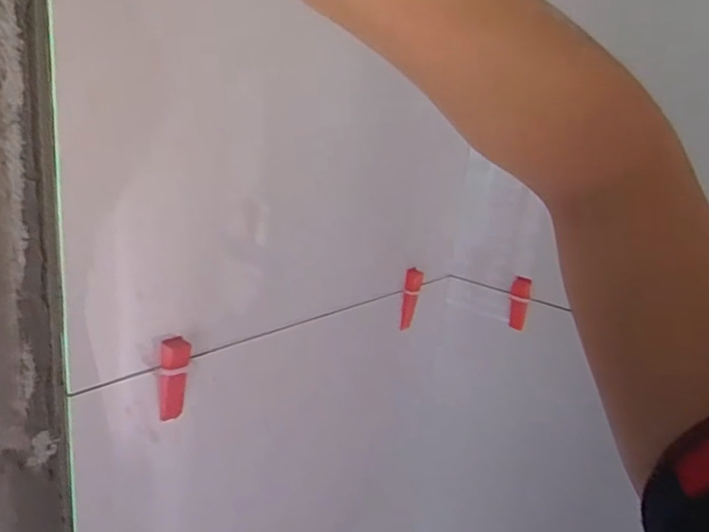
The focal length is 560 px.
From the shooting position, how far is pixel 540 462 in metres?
0.767

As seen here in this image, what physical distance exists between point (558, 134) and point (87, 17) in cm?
53.8

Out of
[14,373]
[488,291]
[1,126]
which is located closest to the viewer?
[1,126]

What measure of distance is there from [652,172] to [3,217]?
1.255ft

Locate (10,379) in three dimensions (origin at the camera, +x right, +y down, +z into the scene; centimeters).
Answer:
(-23.0, 7.6, 37.8)

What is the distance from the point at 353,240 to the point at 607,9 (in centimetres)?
41.4

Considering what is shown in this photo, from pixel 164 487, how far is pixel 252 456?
0.469 feet

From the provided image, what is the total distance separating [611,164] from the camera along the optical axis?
304 millimetres

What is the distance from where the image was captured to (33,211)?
1.192 feet

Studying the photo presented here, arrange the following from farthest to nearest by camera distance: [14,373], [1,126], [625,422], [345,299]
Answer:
[345,299]
[14,373]
[1,126]
[625,422]

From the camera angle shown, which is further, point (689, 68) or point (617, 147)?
point (689, 68)

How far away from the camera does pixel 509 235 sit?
687 mm

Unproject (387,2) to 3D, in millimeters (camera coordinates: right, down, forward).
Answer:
(17, -135, 289)

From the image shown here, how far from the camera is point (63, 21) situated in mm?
601

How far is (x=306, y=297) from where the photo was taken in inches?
33.32

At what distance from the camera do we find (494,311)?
73.4 cm

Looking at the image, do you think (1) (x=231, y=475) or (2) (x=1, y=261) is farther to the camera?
(1) (x=231, y=475)

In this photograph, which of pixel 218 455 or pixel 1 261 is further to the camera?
pixel 218 455

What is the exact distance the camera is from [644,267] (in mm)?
304

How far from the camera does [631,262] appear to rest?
1.003ft

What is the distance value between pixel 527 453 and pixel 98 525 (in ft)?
2.105

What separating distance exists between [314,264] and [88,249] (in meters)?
0.302

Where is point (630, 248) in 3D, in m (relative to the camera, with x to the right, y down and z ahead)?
(0.150, -0.009, 0.307)
